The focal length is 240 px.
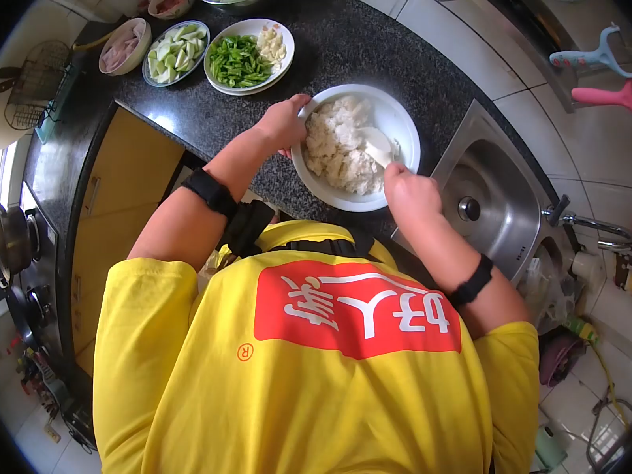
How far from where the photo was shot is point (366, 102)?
1.241 ft

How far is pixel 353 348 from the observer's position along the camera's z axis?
0.177m

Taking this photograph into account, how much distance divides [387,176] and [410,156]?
87mm

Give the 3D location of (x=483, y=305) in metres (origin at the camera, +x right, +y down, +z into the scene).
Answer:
(0.204, 0.084, 0.236)

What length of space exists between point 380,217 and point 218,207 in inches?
12.95

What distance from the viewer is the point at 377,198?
40.8cm

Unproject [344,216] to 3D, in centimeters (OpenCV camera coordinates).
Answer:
(5.4, -4.0, 46.1)

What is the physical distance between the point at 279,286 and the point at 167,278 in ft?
0.338

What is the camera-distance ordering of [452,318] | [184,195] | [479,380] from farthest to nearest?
[184,195]
[452,318]
[479,380]

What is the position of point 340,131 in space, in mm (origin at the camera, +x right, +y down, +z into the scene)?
(37, -162, 348)

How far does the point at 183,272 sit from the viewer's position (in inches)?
7.75

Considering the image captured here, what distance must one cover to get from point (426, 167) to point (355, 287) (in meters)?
0.339

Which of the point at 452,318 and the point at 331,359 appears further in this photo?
the point at 452,318

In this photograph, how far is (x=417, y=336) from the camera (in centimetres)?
17.0

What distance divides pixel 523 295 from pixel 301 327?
76.4 cm

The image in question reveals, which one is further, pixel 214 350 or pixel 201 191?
pixel 201 191

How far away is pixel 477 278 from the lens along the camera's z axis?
24.7 centimetres

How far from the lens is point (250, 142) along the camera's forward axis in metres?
0.257

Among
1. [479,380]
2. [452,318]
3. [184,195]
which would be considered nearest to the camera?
[479,380]

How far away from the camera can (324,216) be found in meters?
0.461

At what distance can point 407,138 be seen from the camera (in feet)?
1.245

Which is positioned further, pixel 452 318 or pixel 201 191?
pixel 201 191

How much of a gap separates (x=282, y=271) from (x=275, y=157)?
0.292 m
